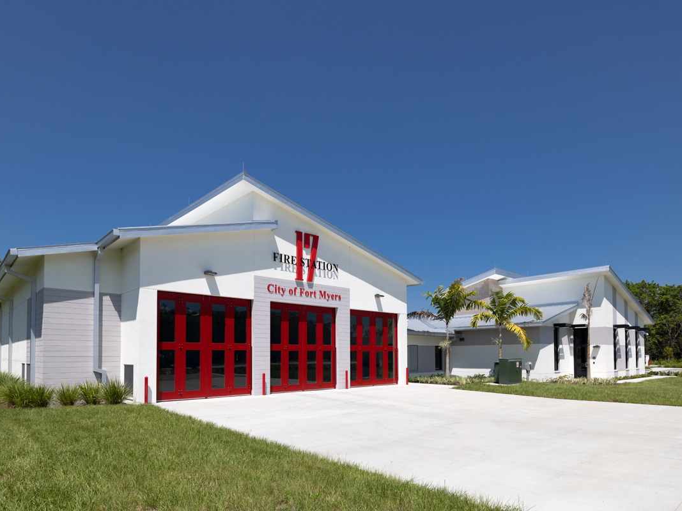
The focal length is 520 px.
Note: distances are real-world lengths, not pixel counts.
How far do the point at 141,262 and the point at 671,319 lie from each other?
67.9m

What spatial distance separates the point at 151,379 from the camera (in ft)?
51.2

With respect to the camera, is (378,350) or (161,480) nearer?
(161,480)

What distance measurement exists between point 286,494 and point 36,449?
4.47 meters

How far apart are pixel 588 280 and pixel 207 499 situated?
30825mm

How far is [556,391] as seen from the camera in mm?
19865

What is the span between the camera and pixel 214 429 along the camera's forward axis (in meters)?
10.2

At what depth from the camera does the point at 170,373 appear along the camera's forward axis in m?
16.2

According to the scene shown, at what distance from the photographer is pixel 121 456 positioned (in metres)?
7.54

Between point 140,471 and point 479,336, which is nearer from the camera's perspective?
point 140,471

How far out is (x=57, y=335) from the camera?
15500mm

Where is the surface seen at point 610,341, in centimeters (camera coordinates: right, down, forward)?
(1687, 540, 3258)

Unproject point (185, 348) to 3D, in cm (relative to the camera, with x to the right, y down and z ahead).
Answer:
(-501, 300, 1662)

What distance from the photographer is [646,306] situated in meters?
68.8

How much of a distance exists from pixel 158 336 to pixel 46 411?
395 centimetres

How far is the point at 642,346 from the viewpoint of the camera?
39627 mm

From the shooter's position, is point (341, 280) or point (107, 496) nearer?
point (107, 496)

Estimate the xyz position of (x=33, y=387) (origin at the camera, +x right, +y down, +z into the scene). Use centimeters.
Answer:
(-845, 363, 1414)

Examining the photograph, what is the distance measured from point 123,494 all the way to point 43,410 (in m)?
8.86

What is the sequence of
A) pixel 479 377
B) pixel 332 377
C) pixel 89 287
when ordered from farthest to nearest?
pixel 479 377
pixel 332 377
pixel 89 287

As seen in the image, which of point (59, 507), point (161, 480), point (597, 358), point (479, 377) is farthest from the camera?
point (597, 358)

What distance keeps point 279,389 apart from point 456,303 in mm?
11611

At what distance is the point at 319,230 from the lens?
21.4 m
